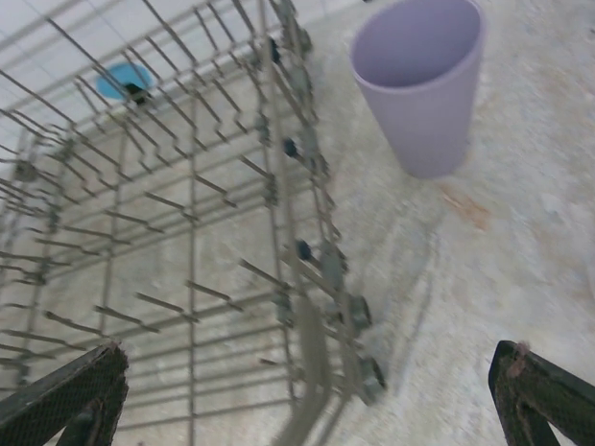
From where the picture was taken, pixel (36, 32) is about 49 cm away.
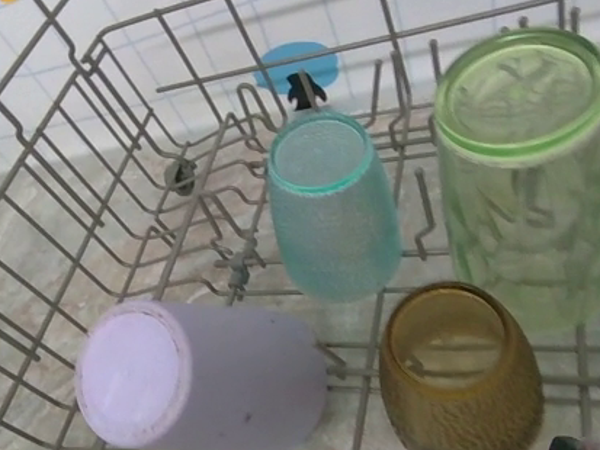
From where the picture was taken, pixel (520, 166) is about 21 cm away.
